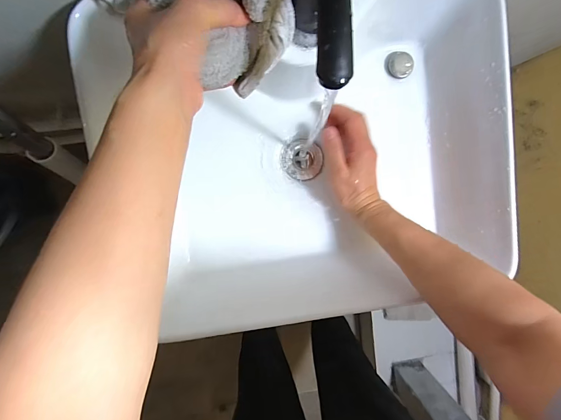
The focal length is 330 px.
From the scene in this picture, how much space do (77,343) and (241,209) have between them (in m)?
0.316

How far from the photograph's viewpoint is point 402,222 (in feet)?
1.255

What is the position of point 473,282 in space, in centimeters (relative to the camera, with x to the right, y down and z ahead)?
(18.7, 7.0, 30.9)

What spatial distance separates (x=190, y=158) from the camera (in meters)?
0.434

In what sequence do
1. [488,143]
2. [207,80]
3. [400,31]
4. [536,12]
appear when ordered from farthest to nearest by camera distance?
[536,12]
[400,31]
[488,143]
[207,80]

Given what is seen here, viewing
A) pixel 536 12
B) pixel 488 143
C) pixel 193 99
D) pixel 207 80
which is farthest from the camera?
pixel 536 12

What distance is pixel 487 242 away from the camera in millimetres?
403

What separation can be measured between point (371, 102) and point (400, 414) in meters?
0.514

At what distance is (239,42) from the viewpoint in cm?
28.3

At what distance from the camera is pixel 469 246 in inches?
16.87

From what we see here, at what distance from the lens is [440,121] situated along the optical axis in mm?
437

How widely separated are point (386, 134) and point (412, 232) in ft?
0.677

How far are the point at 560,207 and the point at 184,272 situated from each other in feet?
2.670

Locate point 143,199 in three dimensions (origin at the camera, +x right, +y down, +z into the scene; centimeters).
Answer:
(-8.4, -0.7, 20.3)

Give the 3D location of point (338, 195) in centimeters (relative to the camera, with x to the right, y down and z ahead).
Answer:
(7.5, -2.0, 41.5)

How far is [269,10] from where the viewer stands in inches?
10.84

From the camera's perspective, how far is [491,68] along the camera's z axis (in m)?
0.367

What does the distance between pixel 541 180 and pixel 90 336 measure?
0.935 metres

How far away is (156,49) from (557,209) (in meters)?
0.878

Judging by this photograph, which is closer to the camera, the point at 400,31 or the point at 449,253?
the point at 449,253

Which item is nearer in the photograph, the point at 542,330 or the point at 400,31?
the point at 542,330

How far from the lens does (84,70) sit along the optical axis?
0.336 metres

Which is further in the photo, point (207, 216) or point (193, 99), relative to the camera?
point (207, 216)
